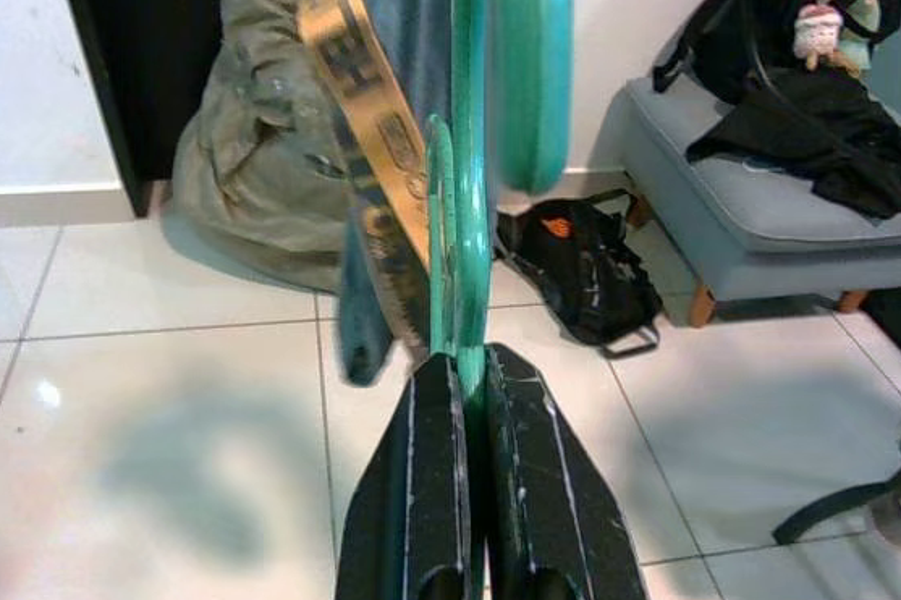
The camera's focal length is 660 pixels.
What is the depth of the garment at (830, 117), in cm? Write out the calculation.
Physical size: about 18.8 cm
Endpoints: (812, 178), (845, 73)
Apparent size = sqrt((845 - 812)^2 + (178 - 73)^2) = 110 px
Depth = focal length * physical size / apparent size = 660 * 18.8 / 110 = 112.8 cm
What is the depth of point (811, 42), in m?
1.15
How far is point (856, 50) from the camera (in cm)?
117.2
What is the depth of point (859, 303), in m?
1.41
